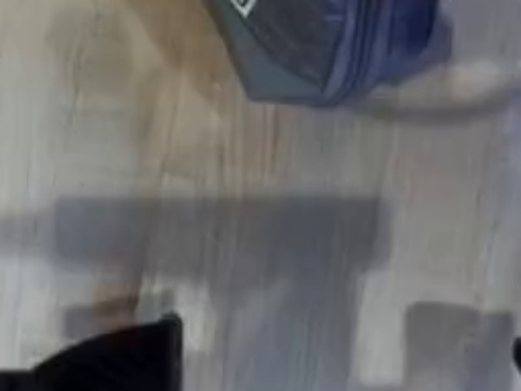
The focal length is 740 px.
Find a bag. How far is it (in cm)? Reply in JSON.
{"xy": [323, 27], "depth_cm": 25.4}
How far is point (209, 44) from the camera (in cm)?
30.7
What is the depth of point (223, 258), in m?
0.309
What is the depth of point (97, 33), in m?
0.308
